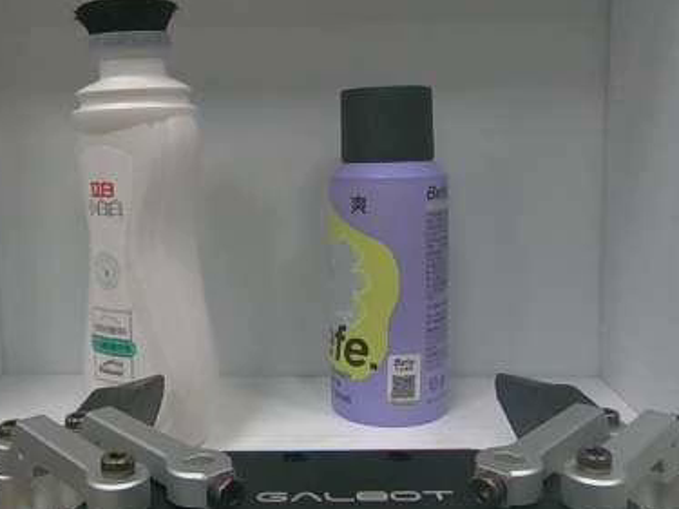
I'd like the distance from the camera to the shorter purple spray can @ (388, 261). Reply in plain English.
Looking through the camera, the shorter purple spray can @ (388, 261) is about 0.25 m away.
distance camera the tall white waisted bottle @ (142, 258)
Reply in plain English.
The picture puts the tall white waisted bottle @ (142, 258) at a depth of 0.23 m.
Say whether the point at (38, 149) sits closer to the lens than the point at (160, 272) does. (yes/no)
no
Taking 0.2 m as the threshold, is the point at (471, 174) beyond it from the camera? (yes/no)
yes
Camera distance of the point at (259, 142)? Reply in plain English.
The z-distance from the camera to the point at (259, 142) is 0.30 m.
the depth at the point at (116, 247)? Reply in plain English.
The estimated depth of the point at (116, 247) from the camera is 0.23 m.
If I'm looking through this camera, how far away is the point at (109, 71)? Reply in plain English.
Measured from the camera, the point at (109, 71) is 0.22 m away.
